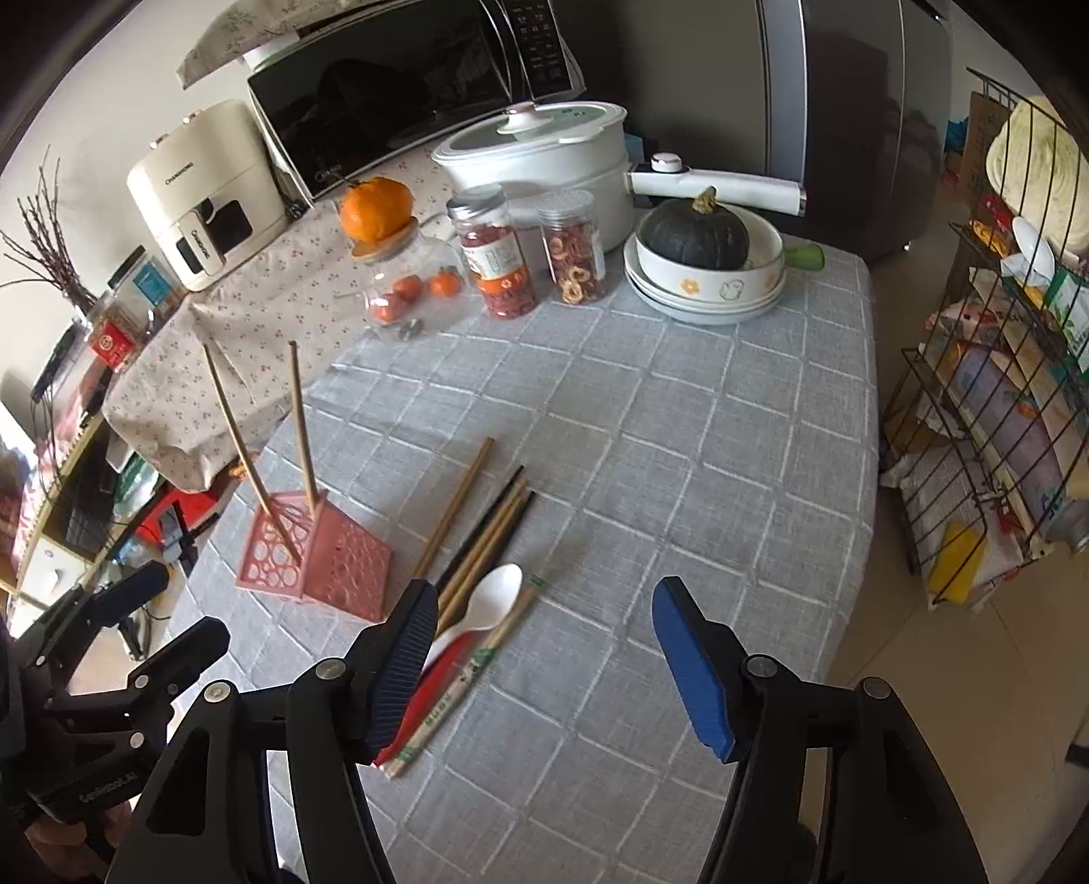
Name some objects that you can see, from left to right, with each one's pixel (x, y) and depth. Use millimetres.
1. pink plastic basket: [344, 567]; 269 mm
2. orange pumpkin: [373, 210]; 332 mm
3. glass jar: [404, 277]; 475 mm
4. wooden chopstick: [428, 555]; 319 mm
5. wooden chopstick: [452, 613]; 292 mm
6. glass jar: [480, 216]; 330 mm
7. wooden chopstick: [488, 649]; 271 mm
8. white spoon: [494, 596]; 283 mm
9. white electric pot: [530, 149]; 312 mm
10. glass jar: [570, 233]; 359 mm
11. white bowl: [631, 254]; 387 mm
12. dark green pumpkin: [701, 232]; 301 mm
13. white bowl: [762, 270]; 301 mm

